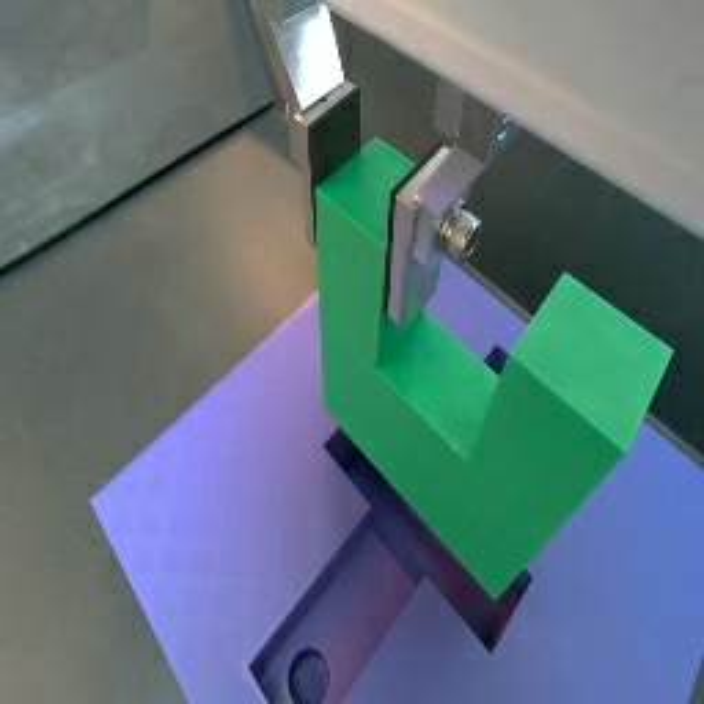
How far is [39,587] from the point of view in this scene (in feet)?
0.787

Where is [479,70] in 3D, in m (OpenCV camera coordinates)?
(0.023, -0.036, 0.073)

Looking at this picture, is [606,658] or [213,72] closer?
[606,658]

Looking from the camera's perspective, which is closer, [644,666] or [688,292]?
[644,666]

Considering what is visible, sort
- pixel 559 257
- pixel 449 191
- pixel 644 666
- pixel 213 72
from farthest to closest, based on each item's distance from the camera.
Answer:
pixel 213 72, pixel 559 257, pixel 644 666, pixel 449 191

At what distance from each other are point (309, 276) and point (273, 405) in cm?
13.8

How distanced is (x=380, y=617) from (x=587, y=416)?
0.453 ft

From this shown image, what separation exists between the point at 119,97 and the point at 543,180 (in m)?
0.370

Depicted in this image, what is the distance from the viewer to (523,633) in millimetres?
182

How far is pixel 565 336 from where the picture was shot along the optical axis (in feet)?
0.365

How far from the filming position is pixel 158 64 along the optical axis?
0.410 meters

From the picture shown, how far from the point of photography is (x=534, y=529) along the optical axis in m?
0.134

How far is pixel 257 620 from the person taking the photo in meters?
0.184

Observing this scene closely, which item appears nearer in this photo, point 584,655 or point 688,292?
point 584,655

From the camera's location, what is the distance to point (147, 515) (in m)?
0.205

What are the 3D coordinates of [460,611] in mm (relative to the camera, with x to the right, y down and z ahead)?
(62, 103, 226)

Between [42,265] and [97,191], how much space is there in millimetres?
67

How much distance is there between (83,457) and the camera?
0.277 meters

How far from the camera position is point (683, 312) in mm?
265

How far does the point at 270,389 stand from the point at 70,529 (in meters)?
0.140

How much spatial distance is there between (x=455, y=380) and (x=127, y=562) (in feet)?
0.518

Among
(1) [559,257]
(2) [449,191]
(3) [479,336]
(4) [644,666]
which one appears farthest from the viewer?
(1) [559,257]

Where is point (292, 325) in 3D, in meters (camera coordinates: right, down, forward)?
(-0.031, -0.012, 0.260)
